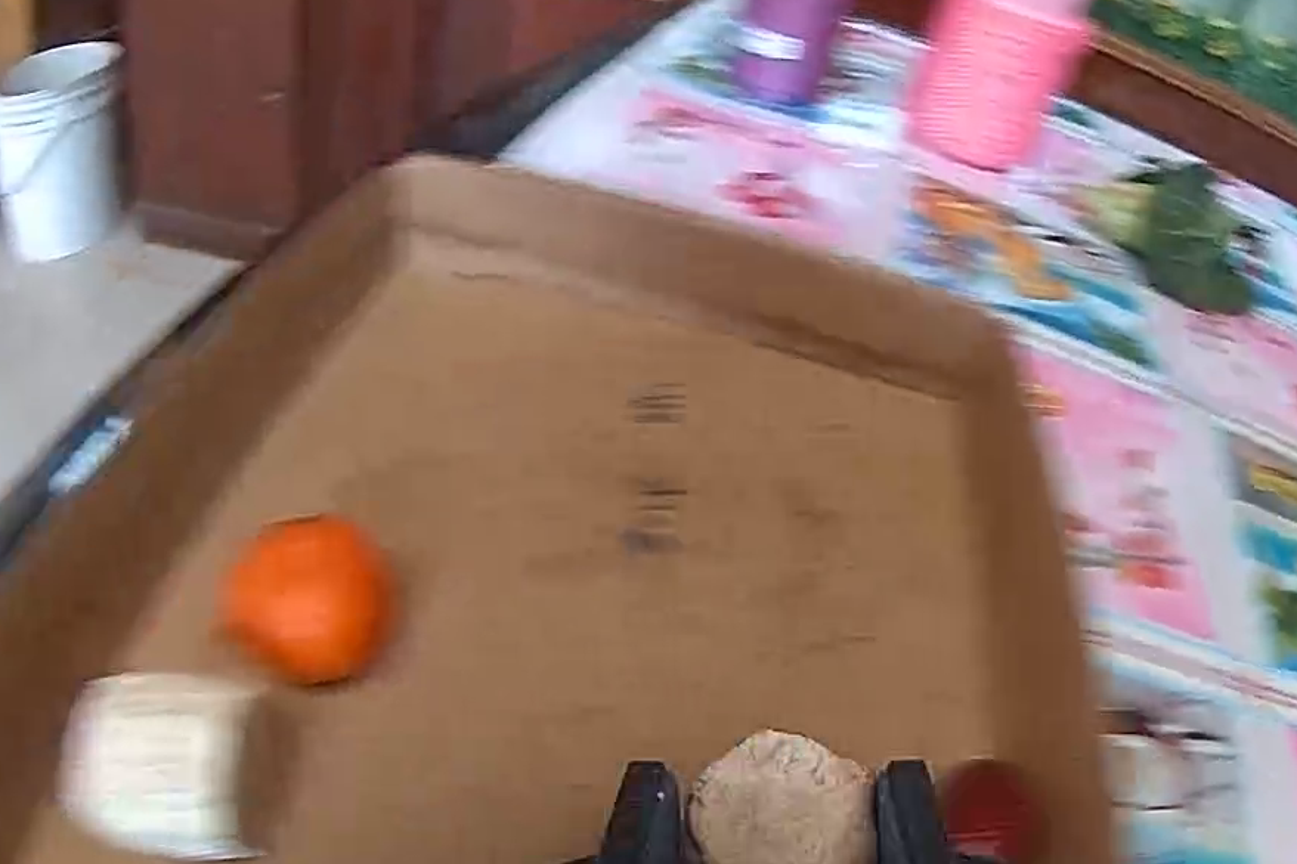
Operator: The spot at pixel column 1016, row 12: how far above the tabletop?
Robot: ~9.5 cm
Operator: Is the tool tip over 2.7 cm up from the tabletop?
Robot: yes
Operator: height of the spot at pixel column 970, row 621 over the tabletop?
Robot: ~0.0 cm
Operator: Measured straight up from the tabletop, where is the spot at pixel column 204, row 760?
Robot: ~3.5 cm
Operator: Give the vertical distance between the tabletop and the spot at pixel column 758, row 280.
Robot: ~2.4 cm
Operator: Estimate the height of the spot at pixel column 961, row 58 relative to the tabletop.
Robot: ~5.7 cm
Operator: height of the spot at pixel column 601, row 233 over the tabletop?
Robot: ~2.6 cm
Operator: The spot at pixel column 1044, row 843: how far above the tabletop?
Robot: ~2.0 cm
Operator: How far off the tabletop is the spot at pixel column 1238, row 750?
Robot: ~0.0 cm
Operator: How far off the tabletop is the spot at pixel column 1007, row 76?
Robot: ~5.7 cm
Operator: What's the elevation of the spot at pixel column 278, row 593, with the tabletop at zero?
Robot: ~3.0 cm
